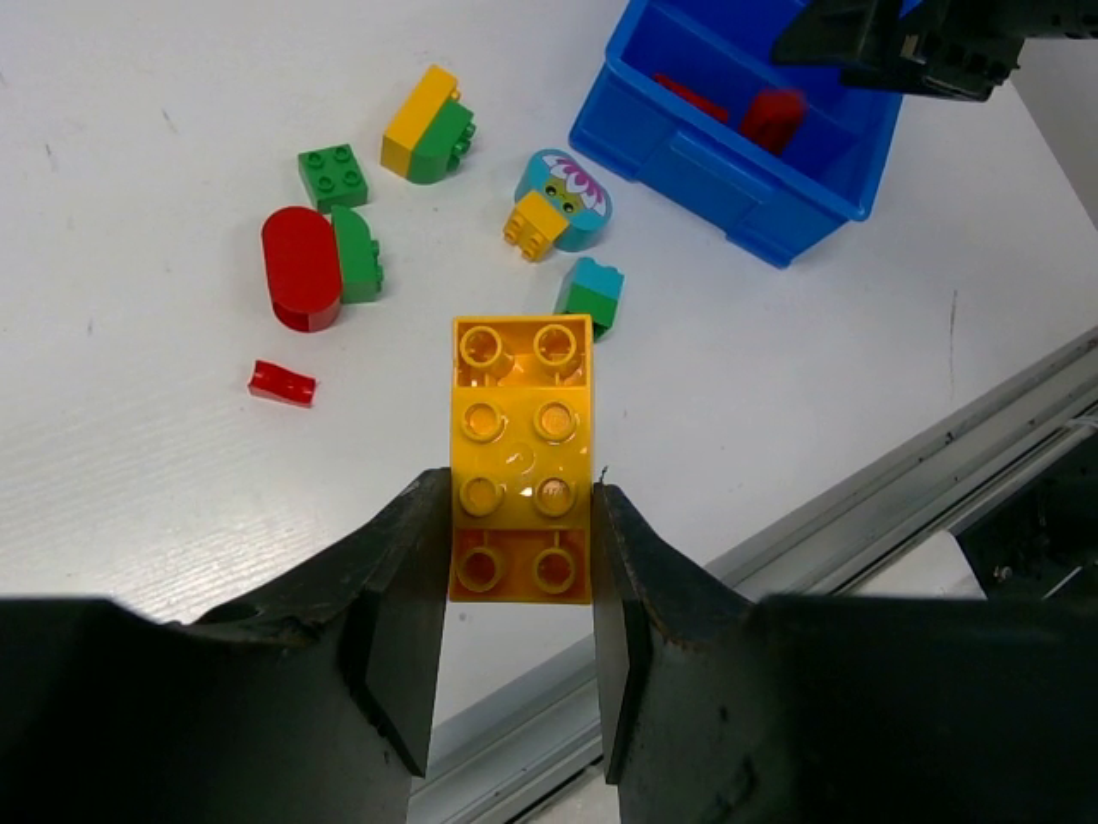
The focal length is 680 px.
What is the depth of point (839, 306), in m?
0.516
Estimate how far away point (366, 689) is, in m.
0.079
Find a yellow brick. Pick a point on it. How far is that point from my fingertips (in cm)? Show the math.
Where the fingertips would meet: pixel (521, 493), depth ≈ 14.9 cm
Yellow brick: pixel (520, 411), depth ≈ 14.7 cm
Ahead = object depth - fingertip depth = 14.7 - 14.9 = -0.2 cm
Right of the fingertips ≈ 0.0 cm
Down from the fingertips ≈ -1.8 cm
Distance = √(ahead² + right² + down²) = √((-0.2)² + 0.0² + (-1.8)²) = 1.8 cm
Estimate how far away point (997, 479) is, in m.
0.539
